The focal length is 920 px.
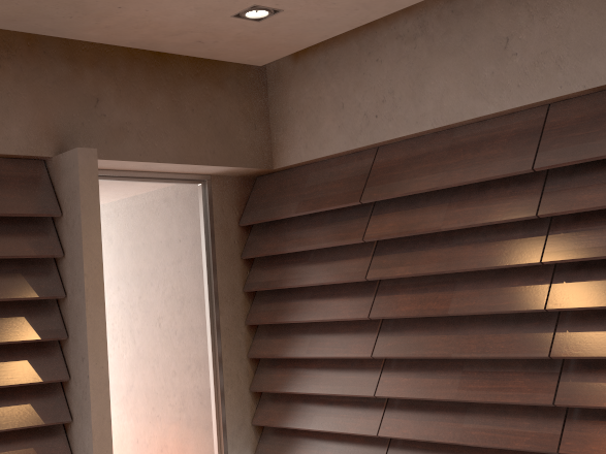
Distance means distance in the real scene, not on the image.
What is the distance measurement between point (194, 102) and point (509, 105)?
5.54 feet

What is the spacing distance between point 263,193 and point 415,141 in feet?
3.63

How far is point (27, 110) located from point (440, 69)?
1919 millimetres

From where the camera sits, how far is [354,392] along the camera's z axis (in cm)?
456

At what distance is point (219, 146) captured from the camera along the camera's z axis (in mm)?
4925

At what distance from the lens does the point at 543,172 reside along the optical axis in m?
3.89

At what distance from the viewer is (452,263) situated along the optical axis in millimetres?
4132

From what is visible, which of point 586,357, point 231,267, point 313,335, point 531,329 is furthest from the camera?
point 231,267

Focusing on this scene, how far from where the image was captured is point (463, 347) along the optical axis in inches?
161

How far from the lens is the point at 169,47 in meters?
4.39

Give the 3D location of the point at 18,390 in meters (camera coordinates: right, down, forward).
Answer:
(-1.28, 0.74, 4.02)

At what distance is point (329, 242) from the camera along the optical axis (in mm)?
4700

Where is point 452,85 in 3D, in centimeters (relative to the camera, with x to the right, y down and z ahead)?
(67, -64, 422)

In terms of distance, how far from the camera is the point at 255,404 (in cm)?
521

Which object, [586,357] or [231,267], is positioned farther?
[231,267]

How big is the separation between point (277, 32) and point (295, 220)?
1150 millimetres

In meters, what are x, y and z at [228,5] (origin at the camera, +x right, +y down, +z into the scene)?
(-0.31, -0.93, 3.86)

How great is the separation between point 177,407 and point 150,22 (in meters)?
2.08

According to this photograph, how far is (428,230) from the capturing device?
4.21 metres

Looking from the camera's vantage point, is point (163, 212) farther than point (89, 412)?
Yes

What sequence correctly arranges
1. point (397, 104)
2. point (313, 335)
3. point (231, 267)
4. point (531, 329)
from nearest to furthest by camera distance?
point (531, 329) → point (397, 104) → point (313, 335) → point (231, 267)

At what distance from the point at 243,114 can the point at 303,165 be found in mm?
437

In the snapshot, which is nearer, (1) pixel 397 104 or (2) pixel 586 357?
(2) pixel 586 357
